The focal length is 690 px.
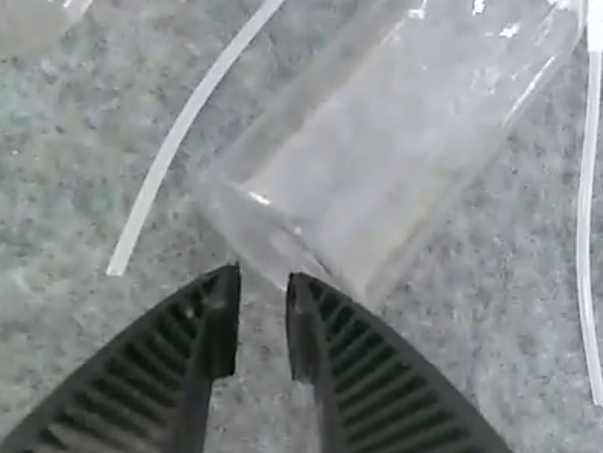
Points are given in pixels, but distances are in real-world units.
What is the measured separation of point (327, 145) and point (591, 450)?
99 mm

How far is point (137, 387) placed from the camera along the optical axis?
0.101m

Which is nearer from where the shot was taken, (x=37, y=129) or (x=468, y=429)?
(x=468, y=429)

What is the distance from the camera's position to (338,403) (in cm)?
10.0

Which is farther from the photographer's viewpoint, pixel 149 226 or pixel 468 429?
pixel 149 226

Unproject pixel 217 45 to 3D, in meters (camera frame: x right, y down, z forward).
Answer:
(-0.019, -0.041, 0.155)

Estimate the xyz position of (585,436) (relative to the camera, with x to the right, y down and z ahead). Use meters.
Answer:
(0.069, 0.051, 0.172)

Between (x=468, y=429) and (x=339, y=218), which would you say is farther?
(x=339, y=218)

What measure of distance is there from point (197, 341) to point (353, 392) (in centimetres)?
2.7

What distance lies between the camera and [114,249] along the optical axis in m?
0.144

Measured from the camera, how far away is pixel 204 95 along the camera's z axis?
0.502 feet

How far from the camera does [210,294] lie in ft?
0.410

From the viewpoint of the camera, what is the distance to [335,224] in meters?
0.155

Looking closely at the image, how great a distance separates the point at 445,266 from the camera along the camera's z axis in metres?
0.166

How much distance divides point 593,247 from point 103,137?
0.124 m

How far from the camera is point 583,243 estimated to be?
17.8 cm

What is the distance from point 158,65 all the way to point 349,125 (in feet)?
0.147

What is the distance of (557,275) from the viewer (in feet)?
0.572

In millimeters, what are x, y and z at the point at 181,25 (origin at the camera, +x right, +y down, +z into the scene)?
(-27, -45, 153)

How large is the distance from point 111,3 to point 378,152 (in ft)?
0.224

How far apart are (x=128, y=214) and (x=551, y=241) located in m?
0.104
